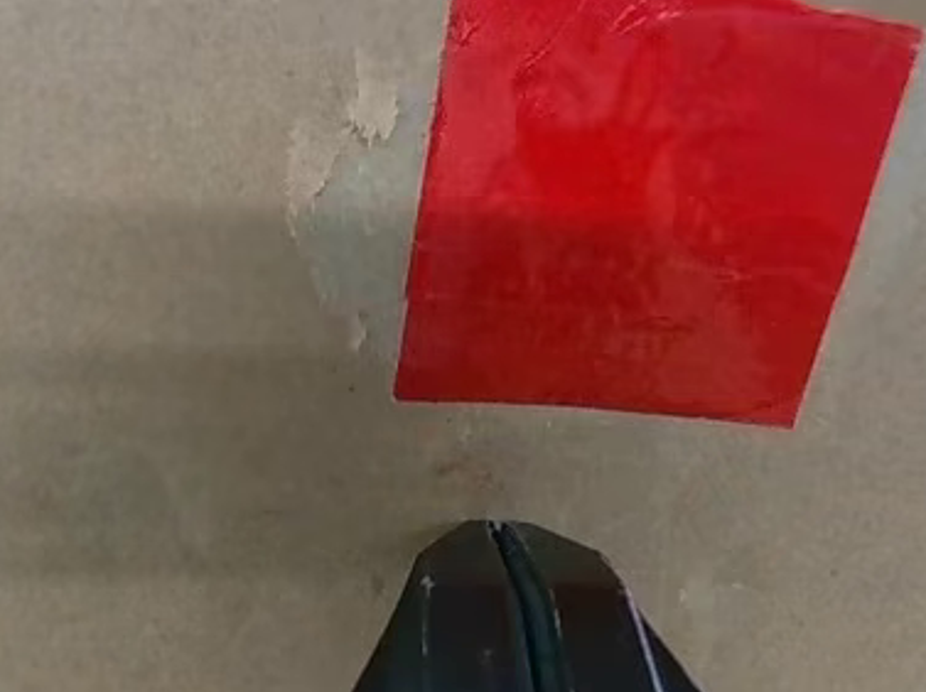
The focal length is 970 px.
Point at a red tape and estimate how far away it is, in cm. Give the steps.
Pixel: (659, 128)
Edges: (432, 138), (864, 208)
Span in pixels = √((864 - 432)² + (208 - 138)²) = 438 px
Real span ≈ 4.0 cm
Distance from the camera = focal length × real span / span in pixels = 970 × 4.0 / 438 = 8.9 cm
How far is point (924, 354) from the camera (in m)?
0.10
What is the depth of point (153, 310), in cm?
8.6
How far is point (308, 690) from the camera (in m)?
0.10
